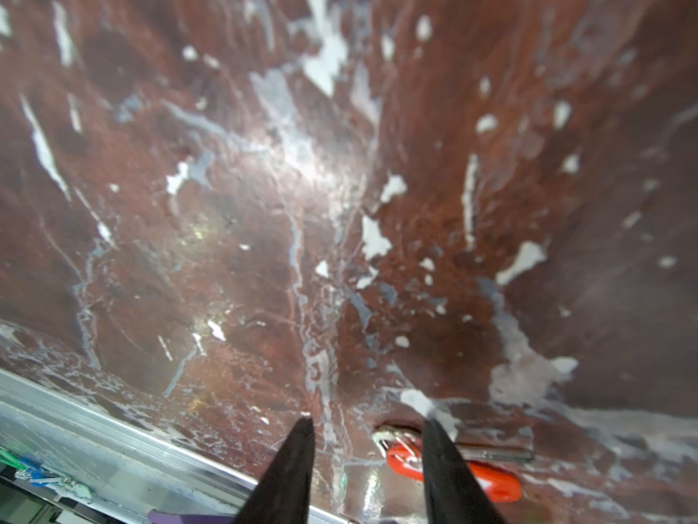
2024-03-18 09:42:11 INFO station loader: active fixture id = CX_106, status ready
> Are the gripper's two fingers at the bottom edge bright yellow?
No, they're black
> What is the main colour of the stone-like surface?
Reddish brown
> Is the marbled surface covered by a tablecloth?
No, the marbled surface is bare.
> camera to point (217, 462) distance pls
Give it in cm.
Depth: 19.9 centimeters.
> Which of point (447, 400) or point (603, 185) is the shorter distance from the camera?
That's point (603, 185).
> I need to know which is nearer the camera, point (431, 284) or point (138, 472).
The nearer one is point (431, 284).
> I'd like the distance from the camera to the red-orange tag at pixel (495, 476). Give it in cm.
Maybe 9.9 centimeters.
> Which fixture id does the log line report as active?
CX_106
